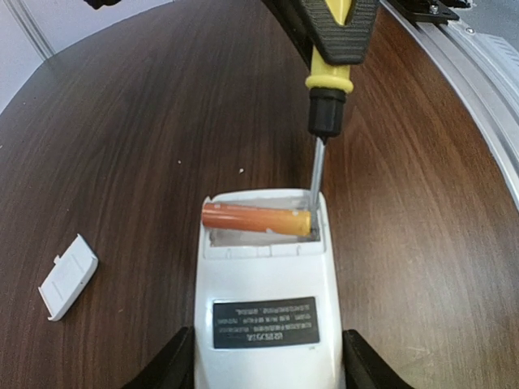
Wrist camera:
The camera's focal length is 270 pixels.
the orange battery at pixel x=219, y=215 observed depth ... 11 cm
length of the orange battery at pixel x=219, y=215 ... 4 cm
